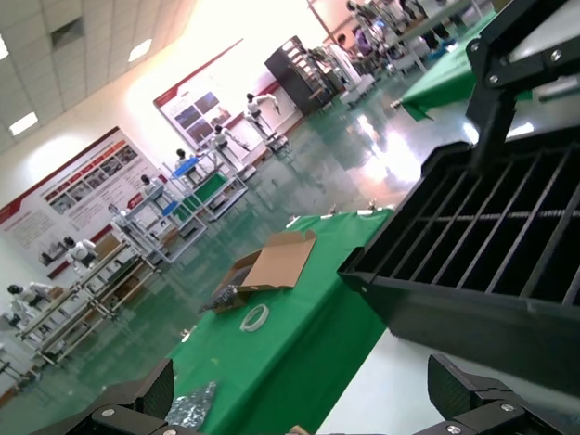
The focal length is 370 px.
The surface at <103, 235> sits 6.97 metres from the camera.
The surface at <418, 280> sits 0.51 metres from the camera.
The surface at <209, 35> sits 7.89 metres from the camera.
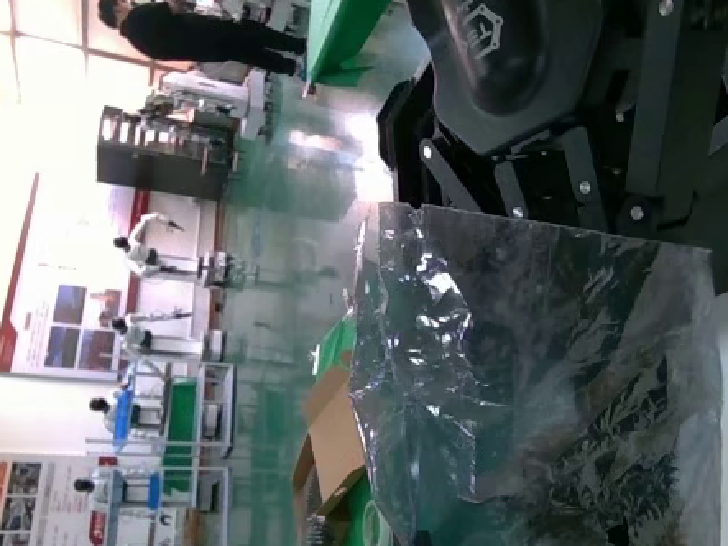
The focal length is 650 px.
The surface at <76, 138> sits 8.37 metres from the camera.
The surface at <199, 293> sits 7.98 metres from the camera.
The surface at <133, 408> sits 6.45 metres from the camera.
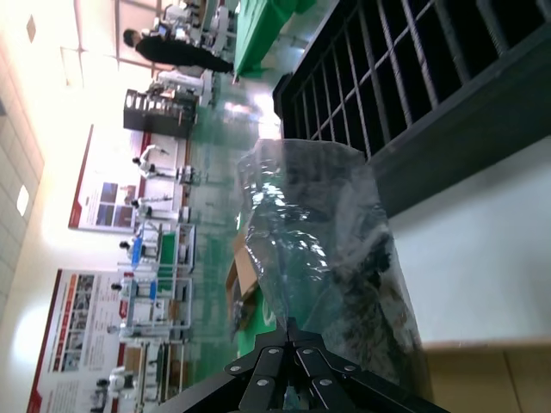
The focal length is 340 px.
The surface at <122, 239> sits 7.34 metres from the camera.
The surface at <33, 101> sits 6.58 metres from the camera.
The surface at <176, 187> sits 7.75 metres from the camera.
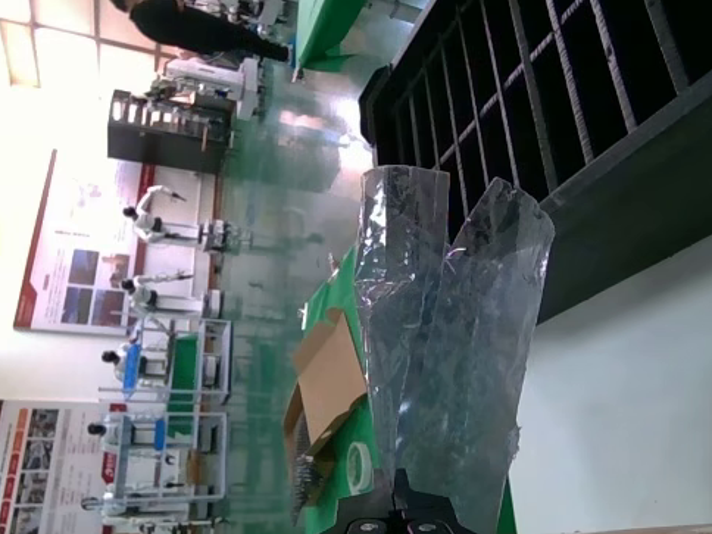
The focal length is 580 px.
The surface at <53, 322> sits 7.30 metres from the camera.
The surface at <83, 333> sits 7.35 metres from the camera.
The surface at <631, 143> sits 0.34 metres from the camera.
